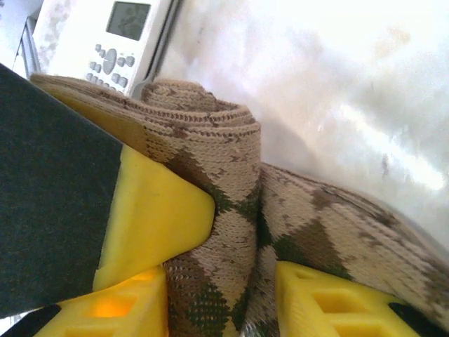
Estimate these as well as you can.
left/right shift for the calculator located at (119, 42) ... left by 7.3 centimeters
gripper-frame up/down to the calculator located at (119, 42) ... up by 7.0 centimeters
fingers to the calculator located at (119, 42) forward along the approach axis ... 14.2 centimeters
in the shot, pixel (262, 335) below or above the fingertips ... below
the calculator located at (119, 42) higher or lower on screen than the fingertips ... higher
